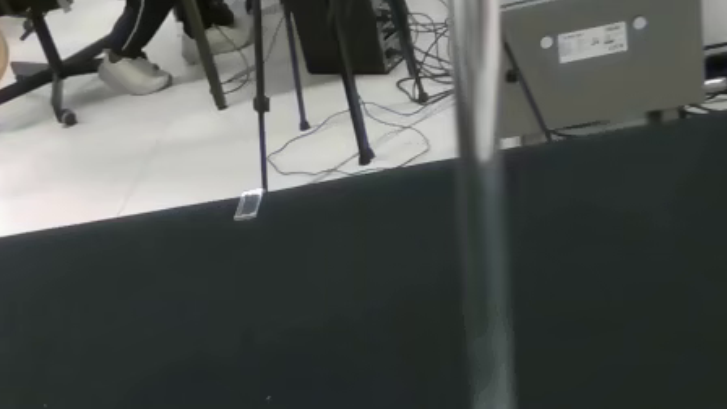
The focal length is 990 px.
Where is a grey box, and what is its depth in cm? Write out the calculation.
Position in the image: (606, 39)
Edges: (515, 55), (700, 18)
Size in the image = √((700 - 515)² + (55 - 18)²) = 189 px
True size ≈ 38.9 cm
Distance from the camera = focal length · true size / size in the image = 990 · 38.9 / 189 = 203.8 cm
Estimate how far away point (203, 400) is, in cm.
58.5
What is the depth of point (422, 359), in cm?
56.6
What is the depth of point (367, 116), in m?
2.82
